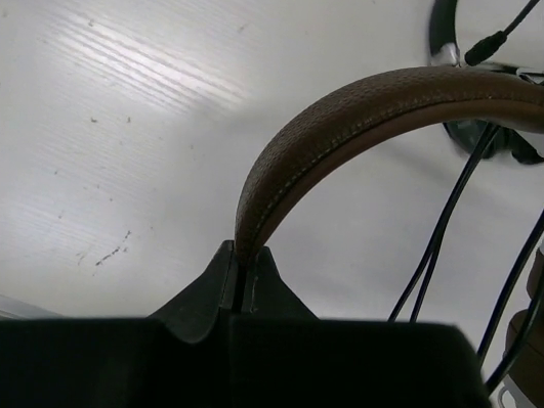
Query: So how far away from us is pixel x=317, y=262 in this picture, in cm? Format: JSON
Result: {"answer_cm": 35.7}
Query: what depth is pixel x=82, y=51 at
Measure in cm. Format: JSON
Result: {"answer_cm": 28.9}
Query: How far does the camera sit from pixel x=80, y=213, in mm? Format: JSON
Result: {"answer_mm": 313}
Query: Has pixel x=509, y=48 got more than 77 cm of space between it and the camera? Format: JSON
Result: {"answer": false}
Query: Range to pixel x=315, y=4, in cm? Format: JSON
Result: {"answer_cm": 31.0}
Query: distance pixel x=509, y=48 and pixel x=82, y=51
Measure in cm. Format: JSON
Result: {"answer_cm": 34.5}
